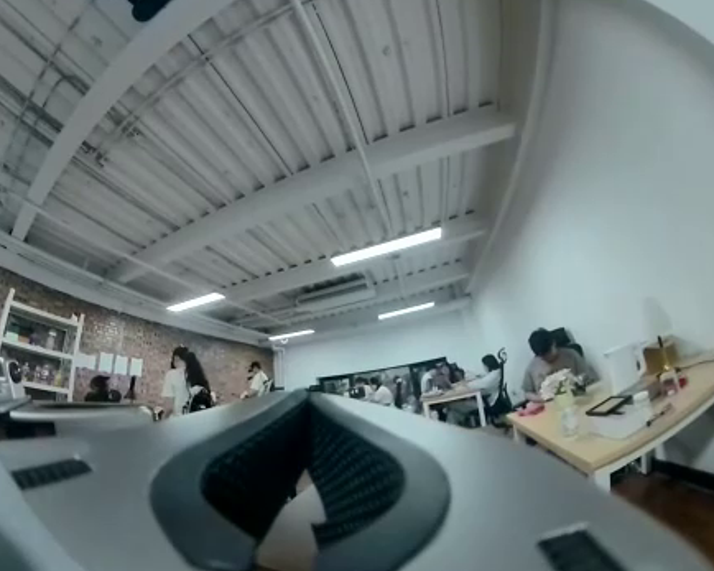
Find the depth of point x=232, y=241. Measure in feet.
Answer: Approximately 9.8 feet.
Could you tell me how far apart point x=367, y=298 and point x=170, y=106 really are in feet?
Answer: About 13.4 feet, straight-line.
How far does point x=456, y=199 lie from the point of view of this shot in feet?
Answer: Depth: 10.1 feet.
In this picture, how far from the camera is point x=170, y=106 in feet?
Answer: It's about 4.1 feet away.
